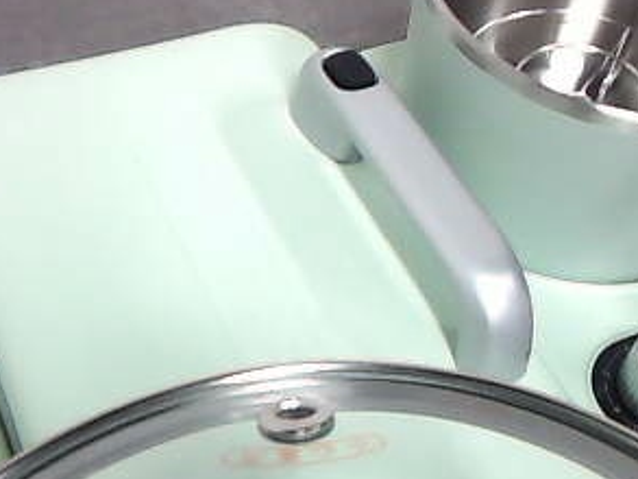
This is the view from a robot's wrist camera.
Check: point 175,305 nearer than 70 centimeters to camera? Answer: yes
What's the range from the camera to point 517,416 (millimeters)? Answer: 184
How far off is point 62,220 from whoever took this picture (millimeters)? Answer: 354
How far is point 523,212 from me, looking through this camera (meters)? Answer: 0.373
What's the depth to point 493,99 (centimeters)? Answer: 35.1
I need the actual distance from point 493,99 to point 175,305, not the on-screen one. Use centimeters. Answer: 13.2
